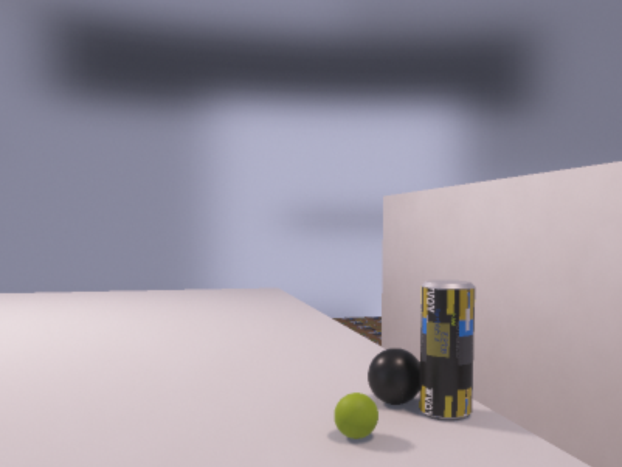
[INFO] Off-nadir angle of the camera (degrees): 90 deg
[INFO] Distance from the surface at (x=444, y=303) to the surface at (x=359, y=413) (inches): 5 inches
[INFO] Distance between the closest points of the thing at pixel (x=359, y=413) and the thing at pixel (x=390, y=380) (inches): 2 inches
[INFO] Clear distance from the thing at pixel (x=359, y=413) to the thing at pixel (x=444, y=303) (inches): 3 inches
